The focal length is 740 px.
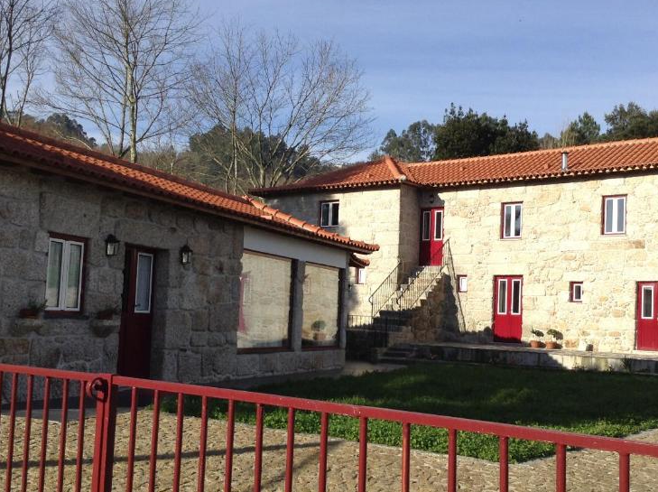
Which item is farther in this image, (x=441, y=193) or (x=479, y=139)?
(x=479, y=139)

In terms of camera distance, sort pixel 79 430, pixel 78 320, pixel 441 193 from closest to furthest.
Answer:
pixel 79 430
pixel 78 320
pixel 441 193

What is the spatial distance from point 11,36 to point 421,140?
46.6m

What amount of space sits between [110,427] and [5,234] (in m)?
6.88

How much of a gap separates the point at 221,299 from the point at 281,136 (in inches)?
884

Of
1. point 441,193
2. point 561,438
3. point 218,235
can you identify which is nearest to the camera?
point 561,438

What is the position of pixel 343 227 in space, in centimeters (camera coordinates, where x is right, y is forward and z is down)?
(49, 2524, -61)

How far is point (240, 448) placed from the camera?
22.3 ft

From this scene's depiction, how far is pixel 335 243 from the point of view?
49.8ft

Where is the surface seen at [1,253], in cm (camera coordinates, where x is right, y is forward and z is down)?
(-387, 883, 9)

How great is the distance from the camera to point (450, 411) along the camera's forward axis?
948 centimetres

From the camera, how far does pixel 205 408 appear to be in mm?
2577

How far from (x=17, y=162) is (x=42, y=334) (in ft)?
7.07

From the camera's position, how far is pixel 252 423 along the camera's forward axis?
8321 millimetres

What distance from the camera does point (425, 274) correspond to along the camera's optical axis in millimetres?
23813

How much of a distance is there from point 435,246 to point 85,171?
54.3ft

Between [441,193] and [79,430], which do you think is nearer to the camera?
[79,430]

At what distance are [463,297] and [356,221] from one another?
439cm

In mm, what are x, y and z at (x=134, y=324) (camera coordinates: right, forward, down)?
(-2868, 10990, 1164)

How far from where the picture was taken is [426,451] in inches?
277

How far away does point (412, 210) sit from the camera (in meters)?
24.7

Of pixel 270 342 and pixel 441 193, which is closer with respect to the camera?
pixel 270 342

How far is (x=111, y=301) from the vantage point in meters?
10.3
